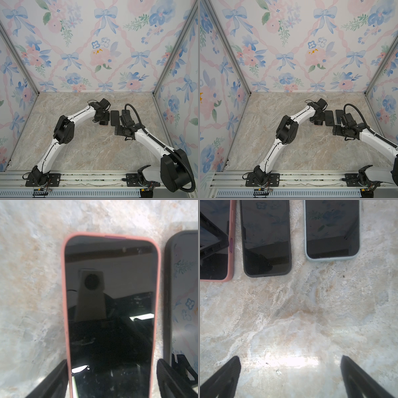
> Compute the displacement from the fingertips to the pink case seen at <64, 295> in the end-effector frame. (in m) No need to be exact. Positive means left and up and forward.
[0.03, 0.06, 0.01]
> Compute the displacement from the fingertips to the phone seen at <110, 309> in the end-effector frame. (in m) No need to be exact. Positive means left and up and forward.
[0.00, 0.04, 0.01]
